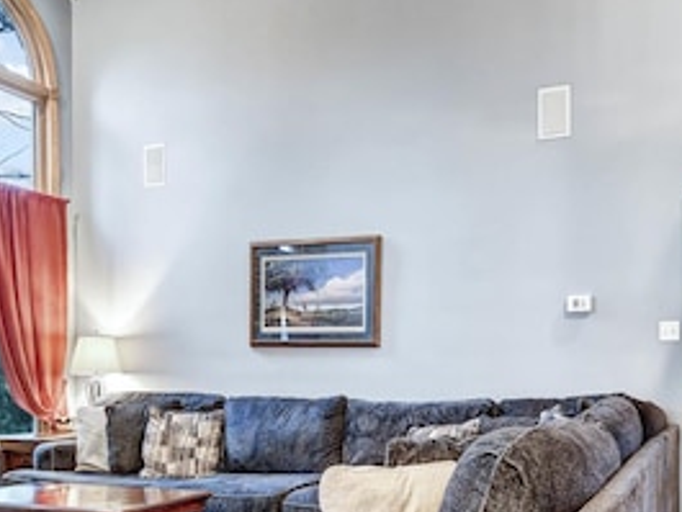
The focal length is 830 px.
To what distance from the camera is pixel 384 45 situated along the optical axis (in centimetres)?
521

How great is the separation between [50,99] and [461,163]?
10.00 feet

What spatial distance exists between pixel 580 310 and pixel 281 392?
1.97 meters

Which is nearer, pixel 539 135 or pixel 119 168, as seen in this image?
pixel 539 135

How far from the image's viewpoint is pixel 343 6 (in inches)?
211

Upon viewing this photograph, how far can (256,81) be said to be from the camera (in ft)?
18.4

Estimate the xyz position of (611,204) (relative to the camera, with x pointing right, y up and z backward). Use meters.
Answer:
(1.50, 0.28, -4.46)

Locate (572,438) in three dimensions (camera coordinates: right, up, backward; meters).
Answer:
(0.56, -0.44, -1.92)

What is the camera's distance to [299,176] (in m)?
5.40

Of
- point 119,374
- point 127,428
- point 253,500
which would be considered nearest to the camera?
point 253,500

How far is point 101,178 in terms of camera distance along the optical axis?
6075mm

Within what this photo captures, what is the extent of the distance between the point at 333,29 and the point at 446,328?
2.03 meters

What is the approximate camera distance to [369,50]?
5.26 metres

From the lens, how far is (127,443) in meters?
4.85

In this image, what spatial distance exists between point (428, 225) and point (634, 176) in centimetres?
122

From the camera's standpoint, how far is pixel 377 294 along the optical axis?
5.01 m

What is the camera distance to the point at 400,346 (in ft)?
16.1

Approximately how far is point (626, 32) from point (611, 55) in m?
0.14

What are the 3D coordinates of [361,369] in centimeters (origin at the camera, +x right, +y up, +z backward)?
(14, -70, -503)

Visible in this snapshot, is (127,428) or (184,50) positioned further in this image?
(184,50)

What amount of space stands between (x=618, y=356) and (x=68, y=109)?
418 cm

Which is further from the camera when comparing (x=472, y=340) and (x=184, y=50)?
(x=184, y=50)

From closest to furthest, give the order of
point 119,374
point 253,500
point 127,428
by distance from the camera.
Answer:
point 253,500
point 127,428
point 119,374
